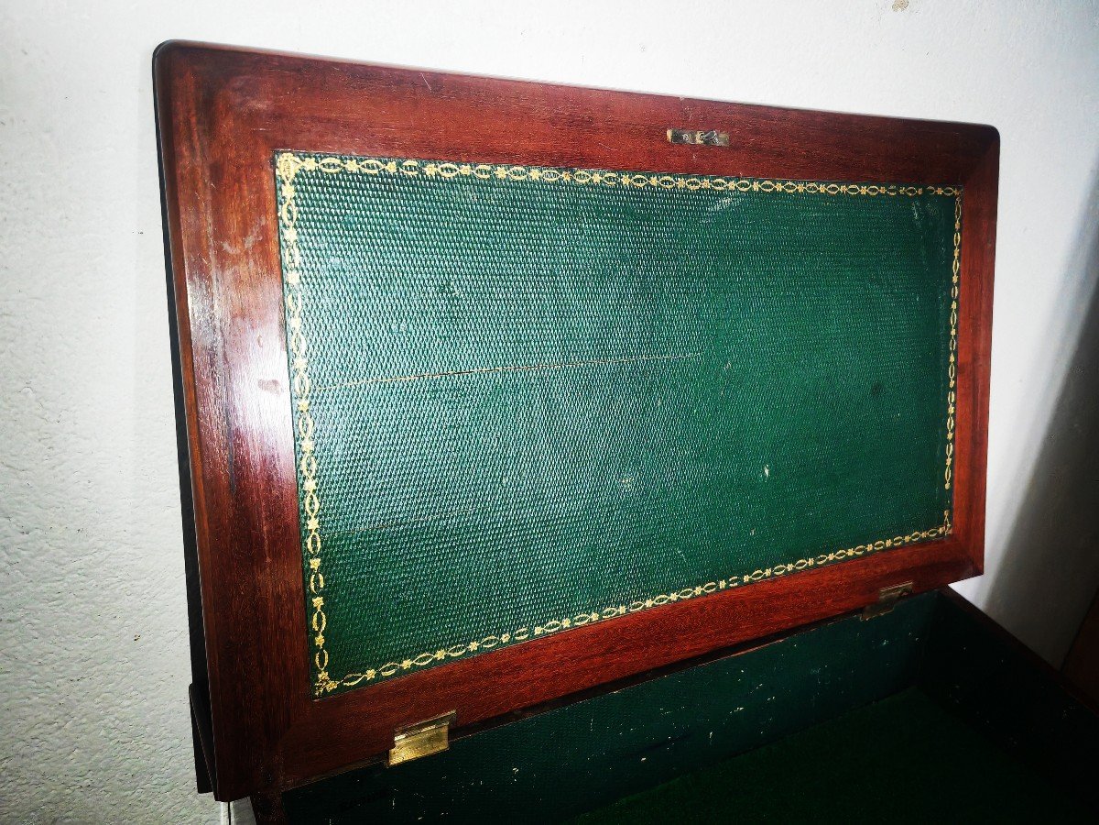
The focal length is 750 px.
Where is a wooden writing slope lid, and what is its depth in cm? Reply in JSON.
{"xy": [550, 386], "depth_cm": 42.8}
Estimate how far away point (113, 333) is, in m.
0.401
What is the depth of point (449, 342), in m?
0.401
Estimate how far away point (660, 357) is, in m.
0.454
